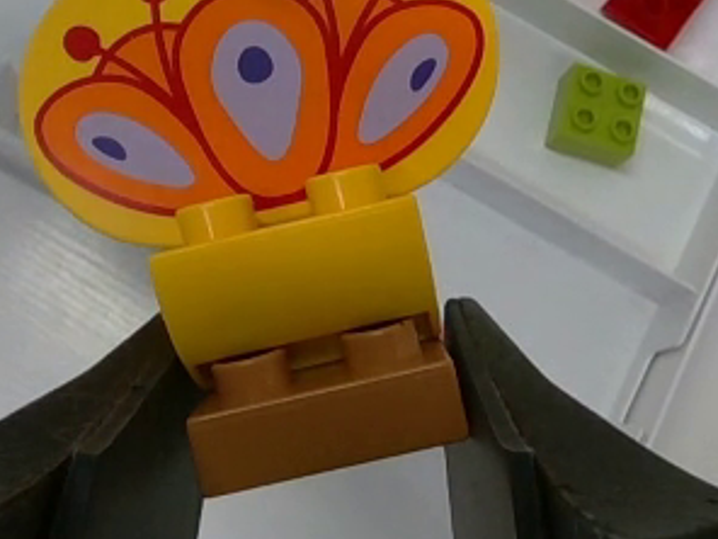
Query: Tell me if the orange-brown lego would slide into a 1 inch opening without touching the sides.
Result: yes
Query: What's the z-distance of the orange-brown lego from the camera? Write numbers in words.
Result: four inches
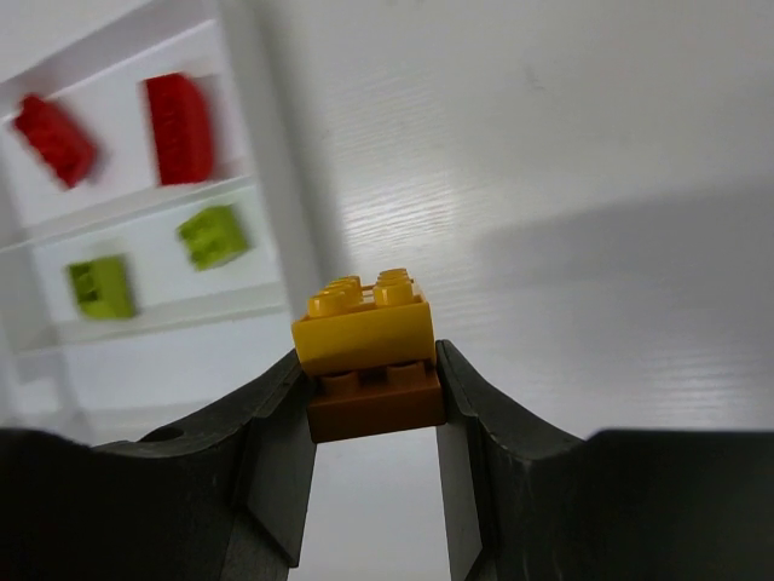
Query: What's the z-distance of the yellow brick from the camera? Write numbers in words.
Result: four inches
